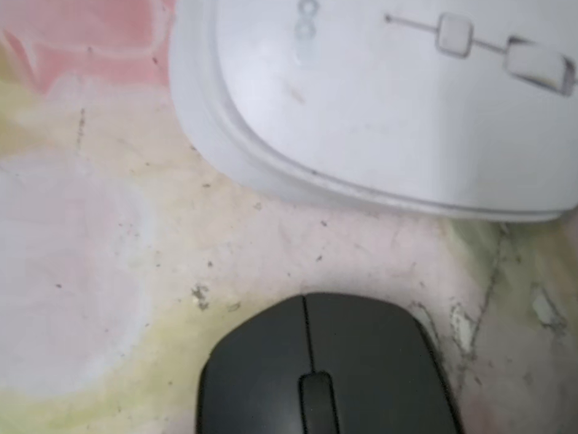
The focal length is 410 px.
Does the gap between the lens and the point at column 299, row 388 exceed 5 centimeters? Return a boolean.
True
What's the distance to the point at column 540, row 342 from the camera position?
In camera coordinates, the point at column 540, row 342 has a depth of 9.5 centimeters.
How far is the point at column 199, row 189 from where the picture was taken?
The point at column 199, row 189 has a depth from the camera of 11.0 centimeters.
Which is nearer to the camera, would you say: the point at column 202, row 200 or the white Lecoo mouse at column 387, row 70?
Between the point at column 202, row 200 and the white Lecoo mouse at column 387, row 70, the lens is nearest to the white Lecoo mouse at column 387, row 70.
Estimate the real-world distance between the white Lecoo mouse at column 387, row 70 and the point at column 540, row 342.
The segment joining the white Lecoo mouse at column 387, row 70 and the point at column 540, row 342 has a length of 7.2 centimeters.
